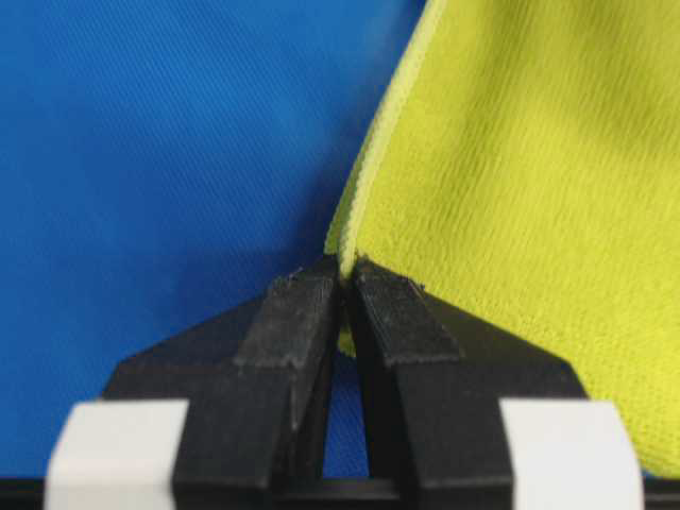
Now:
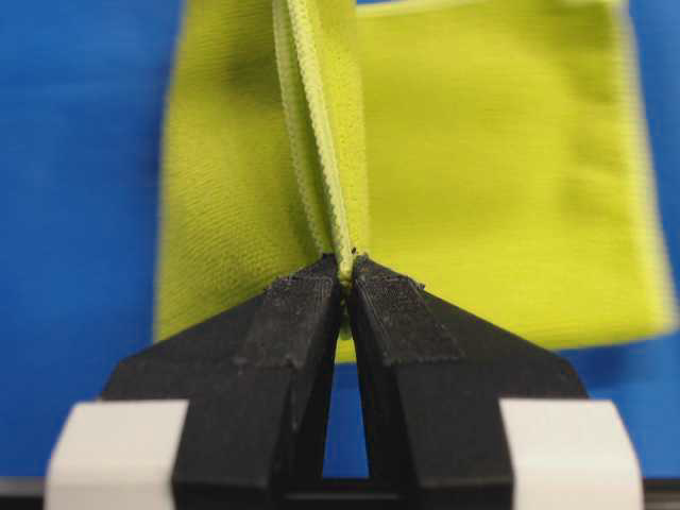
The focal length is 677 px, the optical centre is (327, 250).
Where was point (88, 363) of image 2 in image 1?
hidden
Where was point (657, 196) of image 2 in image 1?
out of view
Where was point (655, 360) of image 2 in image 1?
out of view
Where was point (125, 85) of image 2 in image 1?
out of view
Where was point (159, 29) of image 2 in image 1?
out of view
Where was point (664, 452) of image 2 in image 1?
out of view
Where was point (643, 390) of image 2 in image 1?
out of view
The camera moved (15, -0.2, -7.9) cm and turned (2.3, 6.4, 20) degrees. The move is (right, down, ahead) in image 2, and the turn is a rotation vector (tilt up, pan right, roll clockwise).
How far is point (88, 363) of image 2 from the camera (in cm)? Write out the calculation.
Match in image 1: hidden, so can't triangulate
Depth ≈ 24.1 cm
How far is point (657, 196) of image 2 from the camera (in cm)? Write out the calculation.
Match in image 1: out of view, so can't triangulate
Depth ≈ 24.1 cm
